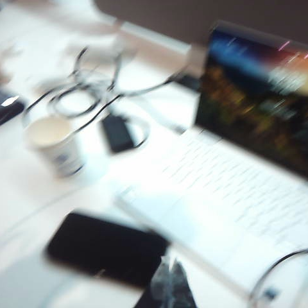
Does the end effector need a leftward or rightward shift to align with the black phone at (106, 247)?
left
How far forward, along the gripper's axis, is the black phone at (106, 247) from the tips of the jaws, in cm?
21.8 cm
